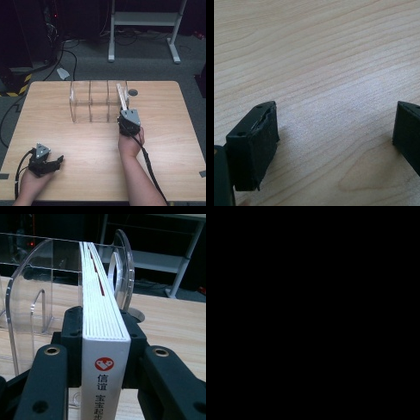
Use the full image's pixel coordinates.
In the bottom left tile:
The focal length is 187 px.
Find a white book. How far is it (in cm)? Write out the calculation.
Pixel: (100, 317)
Edges: (81, 330), (126, 330)
Apparent size = 126 − 81 = 45 px
Actual size ≈ 1.8 cm
Distance from the camera = focal length × actual size / apparent size = 187 × 1.8 / 45 = 7.5 cm
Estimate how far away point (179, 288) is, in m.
2.015
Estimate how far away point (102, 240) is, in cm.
157.7
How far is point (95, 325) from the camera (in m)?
0.077
